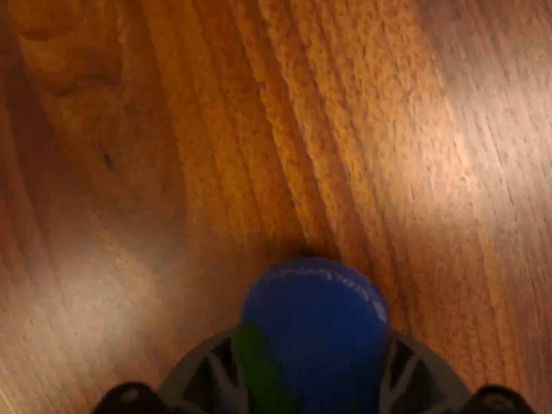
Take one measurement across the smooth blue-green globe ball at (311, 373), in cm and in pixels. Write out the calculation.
Physical span: about 3.7 cm
Edge pixels: (242, 382), (386, 364)
Span in pixels = sqrt((386 - 242)^2 + (382 - 364)^2) = 145 px
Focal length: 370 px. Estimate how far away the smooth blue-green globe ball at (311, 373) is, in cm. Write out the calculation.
Depth = focal length * physical span / span in pixels = 370 * 3.7 / 145 = 9.4 cm
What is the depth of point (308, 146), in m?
0.116
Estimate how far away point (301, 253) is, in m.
0.125
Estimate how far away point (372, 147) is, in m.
0.114
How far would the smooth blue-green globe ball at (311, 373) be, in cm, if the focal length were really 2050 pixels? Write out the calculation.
Depth = focal length * physical span / span in pixels = 2050 * 3.7 / 145 = 52.3 cm
